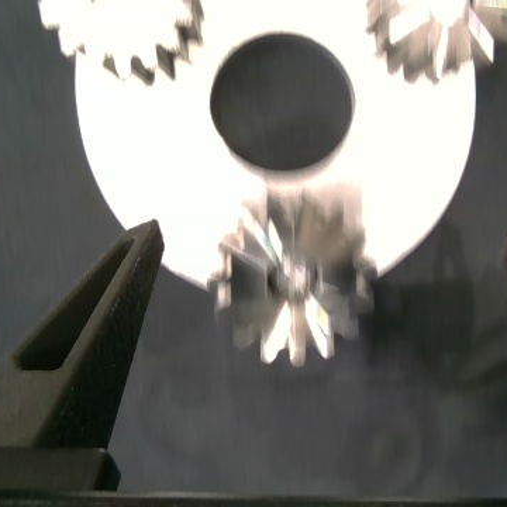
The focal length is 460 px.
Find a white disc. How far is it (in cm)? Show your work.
Position in the image: (172, 176)
Edge pixels: (86, 153), (472, 123)
Size in pixels = sqrt((472 - 86)^2 + (153 - 123)^2) = 387 px
True size ≈ 13.5 cm
Depth = focal length * true size / size in pixels = 460 * 13.5 / 387 = 16.0 cm
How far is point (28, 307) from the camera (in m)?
0.17
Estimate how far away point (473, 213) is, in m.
0.18
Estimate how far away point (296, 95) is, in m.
0.16
